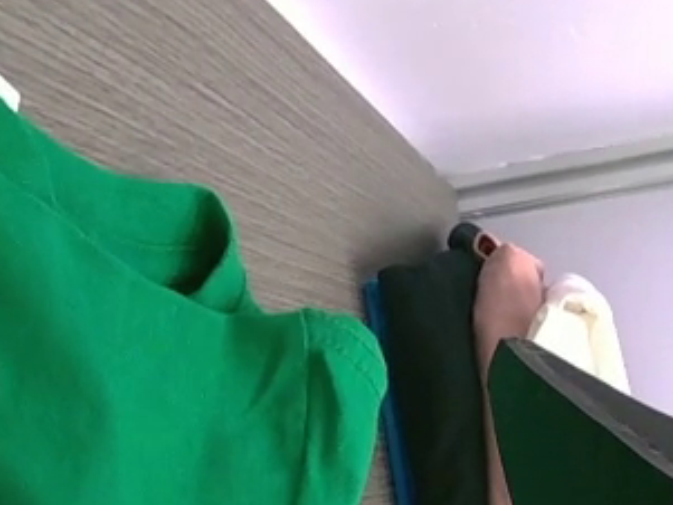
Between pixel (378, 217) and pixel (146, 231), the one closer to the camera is pixel (146, 231).
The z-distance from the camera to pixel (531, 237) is 65.1 centimetres.
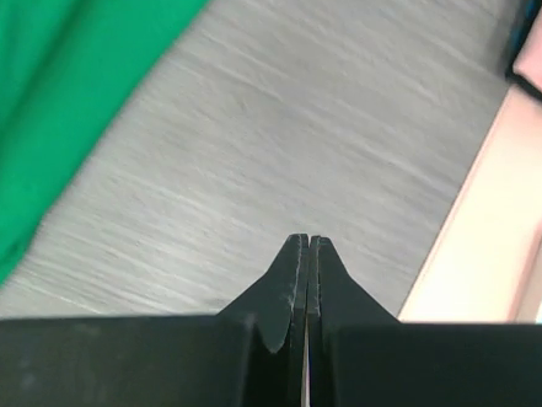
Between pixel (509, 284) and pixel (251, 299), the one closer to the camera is pixel (251, 299).
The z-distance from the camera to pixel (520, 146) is 34.3 centimetres.
